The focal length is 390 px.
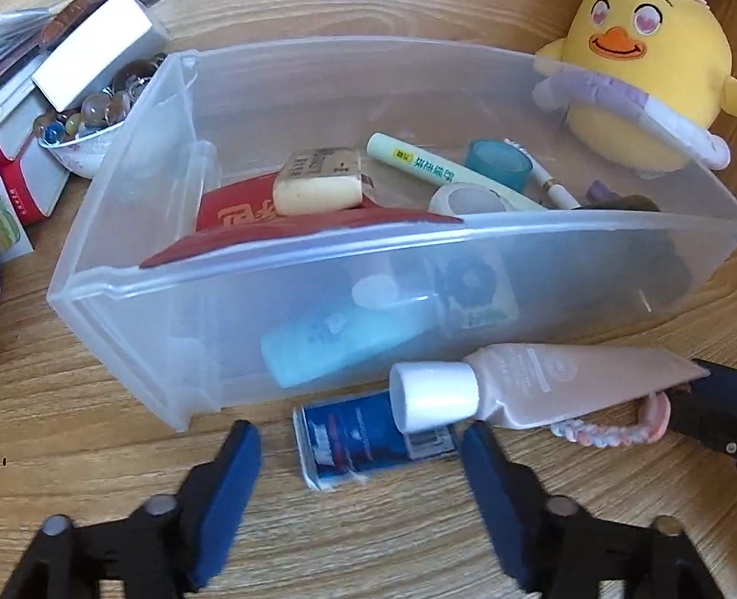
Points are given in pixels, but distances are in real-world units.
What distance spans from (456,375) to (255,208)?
7.9 cm

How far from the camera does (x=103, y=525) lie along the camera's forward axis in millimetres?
60

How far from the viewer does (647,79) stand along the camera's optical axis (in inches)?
7.11

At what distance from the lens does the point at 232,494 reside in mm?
82

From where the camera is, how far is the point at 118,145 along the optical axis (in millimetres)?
90

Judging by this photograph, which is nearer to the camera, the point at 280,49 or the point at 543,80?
the point at 280,49

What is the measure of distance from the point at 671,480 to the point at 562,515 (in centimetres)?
10.1

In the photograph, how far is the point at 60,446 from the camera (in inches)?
4.23

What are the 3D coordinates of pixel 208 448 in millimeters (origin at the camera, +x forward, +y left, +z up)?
(116, 54, -49)

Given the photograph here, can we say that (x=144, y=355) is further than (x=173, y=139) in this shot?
No

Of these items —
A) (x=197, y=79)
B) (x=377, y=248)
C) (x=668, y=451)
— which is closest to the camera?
(x=377, y=248)

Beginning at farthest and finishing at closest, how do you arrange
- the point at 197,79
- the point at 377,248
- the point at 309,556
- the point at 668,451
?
1. the point at 197,79
2. the point at 668,451
3. the point at 309,556
4. the point at 377,248

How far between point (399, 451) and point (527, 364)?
53 millimetres

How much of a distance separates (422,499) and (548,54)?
36.0 cm

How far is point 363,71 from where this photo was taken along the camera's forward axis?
0.608ft

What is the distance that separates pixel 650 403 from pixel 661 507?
0.145 ft

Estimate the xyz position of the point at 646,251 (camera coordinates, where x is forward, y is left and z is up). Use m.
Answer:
(0.103, -0.090, 0.018)

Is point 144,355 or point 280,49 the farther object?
point 280,49

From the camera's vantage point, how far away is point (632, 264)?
0.108 m

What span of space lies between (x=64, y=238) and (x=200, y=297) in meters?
0.184

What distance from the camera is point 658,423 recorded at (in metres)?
0.115

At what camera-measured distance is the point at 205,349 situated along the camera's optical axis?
8.8cm

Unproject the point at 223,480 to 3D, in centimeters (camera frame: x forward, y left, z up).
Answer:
(7.9, 3.4, -4.2)
